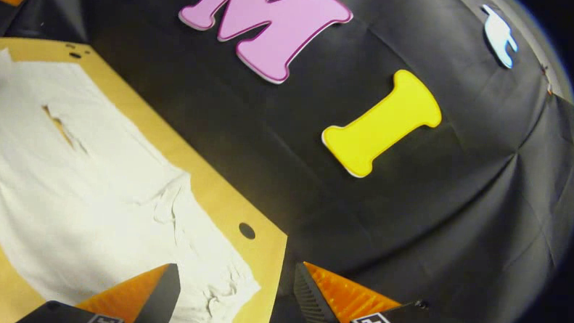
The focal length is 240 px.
distance from point (x=392, y=96) to the black cloth wall @ (x=419, y=226) is roughly 43.5 cm
In this image, the depth of the black cloth wall @ (x=419, y=226) is roughly 60.9 cm.
From the camera's viewpoint, the farther of point (x=236, y=176) and point (x=377, y=30) is point (x=236, y=176).
The z-distance from the camera to point (x=189, y=279) is 28.9 cm.
Looking through the camera, point (x=368, y=238) is about 65.8 cm away.
The distance between the lens and point (x=146, y=152) is 44.7 cm.
